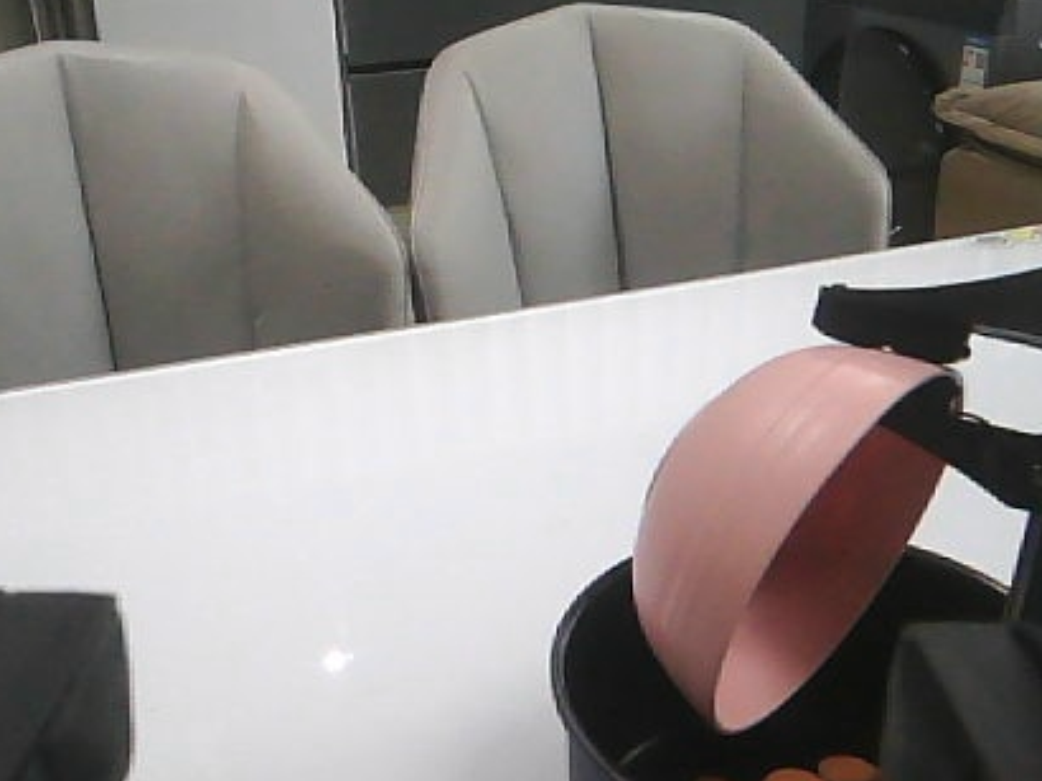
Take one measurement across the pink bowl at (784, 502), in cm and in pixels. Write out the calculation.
True size ≈ 11.6 cm
Edges: (671, 676), (881, 352)
Size in pixels = √((881 − 671)² + (676 − 352)²) = 386 px
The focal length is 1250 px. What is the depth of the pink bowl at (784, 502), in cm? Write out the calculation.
Distance from the camera = focal length × true size ÷ size in pixels = 1250 × 11.6 ÷ 386 = 37.6 cm
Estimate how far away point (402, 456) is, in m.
0.725
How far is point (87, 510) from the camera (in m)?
0.682
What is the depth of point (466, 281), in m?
1.087
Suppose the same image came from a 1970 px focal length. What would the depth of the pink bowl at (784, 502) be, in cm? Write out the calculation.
Distance from the camera = focal length × true size ÷ size in pixels = 1970 × 11.6 ÷ 386 = 59.2 cm
